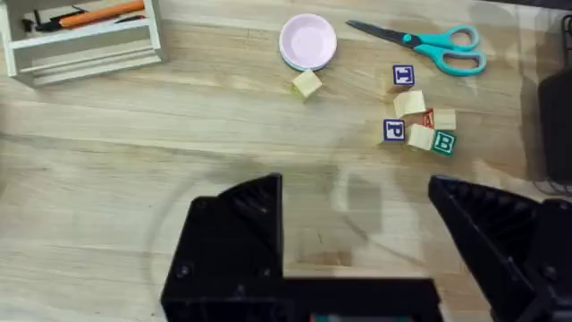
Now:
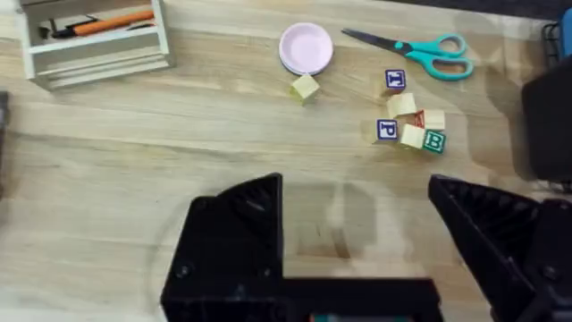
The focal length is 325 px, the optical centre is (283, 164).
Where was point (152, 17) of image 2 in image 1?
[142, 8]
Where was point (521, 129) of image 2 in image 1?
[536, 128]
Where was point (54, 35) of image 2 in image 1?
[38, 28]
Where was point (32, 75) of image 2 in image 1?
[14, 72]
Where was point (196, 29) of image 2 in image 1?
[190, 20]
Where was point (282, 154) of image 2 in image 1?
[283, 155]
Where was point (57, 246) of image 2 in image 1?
[46, 254]
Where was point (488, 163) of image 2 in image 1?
[500, 165]
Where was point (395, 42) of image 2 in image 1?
[403, 35]
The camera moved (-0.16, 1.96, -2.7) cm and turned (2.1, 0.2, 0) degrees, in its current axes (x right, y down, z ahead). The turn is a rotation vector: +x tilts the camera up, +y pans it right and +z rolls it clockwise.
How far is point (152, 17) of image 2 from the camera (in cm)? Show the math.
Match in image 1: (142, 8)
Lens distortion: small
Corrected for the turn = (142, 8) rotated by (-2.1, -0.2, 0) degrees = (143, 22)
Disparity in x = 143 - 152 = -9 px, too small to triangulate
Estimated depth ≈ 49.3 cm
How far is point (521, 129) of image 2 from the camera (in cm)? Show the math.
Match in image 1: (536, 128)
Lens distortion: small
Corrected for the turn = (536, 128) rotated by (-2.1, -0.2, 0) degrees = (533, 140)
Disparity in x = 533 - 521 = 12 px
Pixels from centre = 533 - 283 = 250 px
Depth = (focal length × move right - pixels from centre × move ahead) / disparity = (325 × (-0.16) - 250 × (-2.7)) / 12 = (-52 - (-675)) / 12 = 623 / 12 = 51.9 cm
